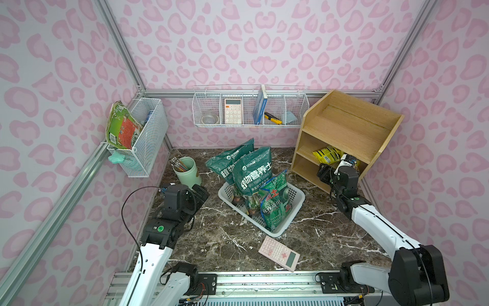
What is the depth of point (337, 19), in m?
0.762
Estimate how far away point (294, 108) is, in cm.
101.9
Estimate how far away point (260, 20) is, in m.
0.764
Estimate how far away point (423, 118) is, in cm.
77.5
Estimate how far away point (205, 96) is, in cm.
95.3
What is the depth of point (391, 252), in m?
0.460
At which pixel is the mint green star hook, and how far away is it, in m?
(115, 158), 0.636 m
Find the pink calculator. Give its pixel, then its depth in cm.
(281, 254), 80.9 cm
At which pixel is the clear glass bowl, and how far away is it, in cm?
(206, 119), 98.4 cm
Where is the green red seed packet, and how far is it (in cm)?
(122, 129), 74.8 cm
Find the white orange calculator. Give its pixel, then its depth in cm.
(233, 106), 95.5 cm
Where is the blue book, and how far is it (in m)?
(260, 105), 0.881 m
